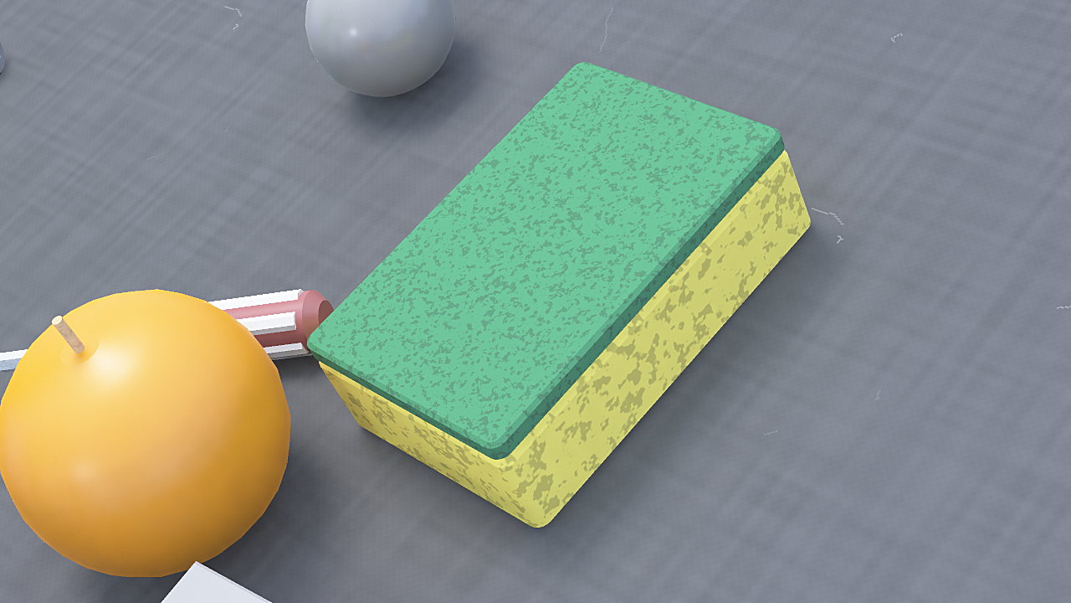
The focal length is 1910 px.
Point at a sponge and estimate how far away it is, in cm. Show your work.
Location: (563, 286)
Edge pixels: (408, 453), (713, 106)
Size in the image = sqrt((713 - 408)^2 + (453 - 106)^2) = 462 px
True size: about 11.0 cm
Depth = focal length * true size / size in the image = 1910 * 11.0 / 462 = 45.5 cm
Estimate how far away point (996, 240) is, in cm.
44.2
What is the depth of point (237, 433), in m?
0.428
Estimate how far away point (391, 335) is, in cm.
44.1
